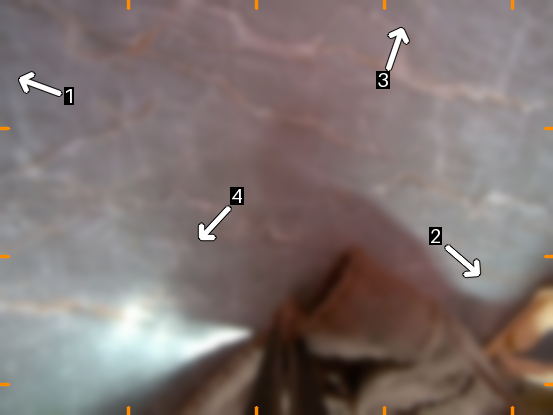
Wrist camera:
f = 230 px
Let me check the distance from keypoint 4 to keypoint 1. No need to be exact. about 0.07 m
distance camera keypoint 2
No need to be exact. about 0.10 m
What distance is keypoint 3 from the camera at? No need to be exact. about 0.08 m
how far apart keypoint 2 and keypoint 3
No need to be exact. about 0.10 m
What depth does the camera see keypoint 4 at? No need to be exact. about 0.09 m
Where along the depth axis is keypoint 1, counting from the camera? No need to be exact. about 0.07 m
